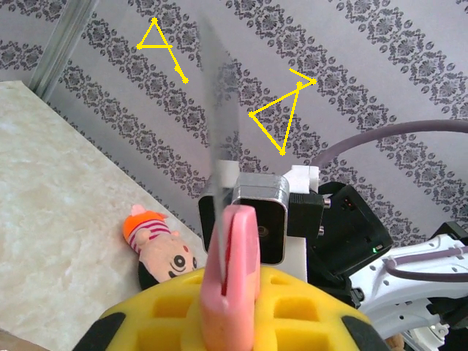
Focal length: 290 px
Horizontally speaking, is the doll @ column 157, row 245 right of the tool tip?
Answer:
no
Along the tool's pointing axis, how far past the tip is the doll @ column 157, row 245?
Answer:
0.329m
